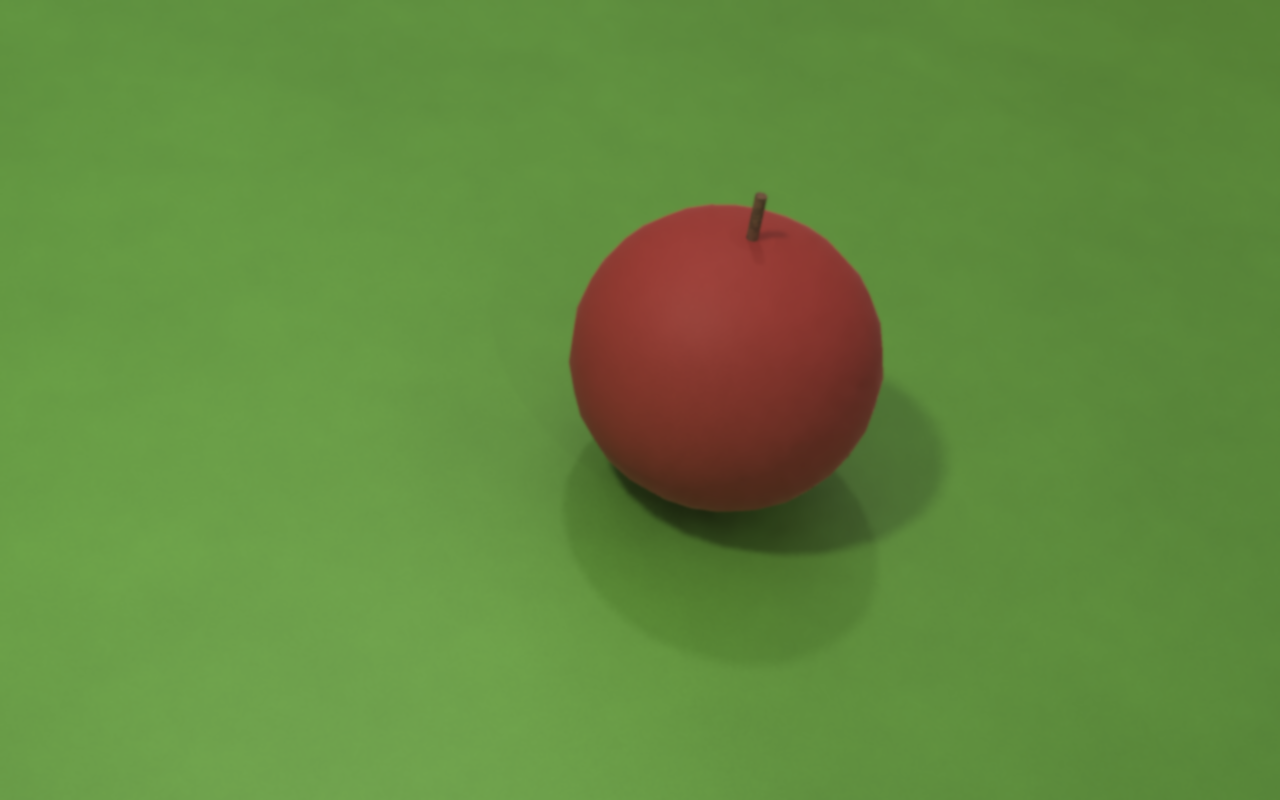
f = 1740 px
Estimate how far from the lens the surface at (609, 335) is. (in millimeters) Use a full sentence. The camera is separated from the surface at (609, 335) by 346 mm.
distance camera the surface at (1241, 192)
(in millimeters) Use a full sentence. The distance between the lens and the surface at (1241, 192) is 519 mm.
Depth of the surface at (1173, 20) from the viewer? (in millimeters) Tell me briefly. The camera depth at the surface at (1173, 20) is 609 mm.
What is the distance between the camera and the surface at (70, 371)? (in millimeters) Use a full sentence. In this image, the depth of the surface at (70, 371) is roughly 381 mm.
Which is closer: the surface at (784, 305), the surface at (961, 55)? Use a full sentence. Depth-wise, of the surface at (784, 305) and the surface at (961, 55), the nearer is the surface at (784, 305).
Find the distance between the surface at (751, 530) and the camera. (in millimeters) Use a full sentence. In camera coordinates, the surface at (751, 530) has a depth of 372 mm.
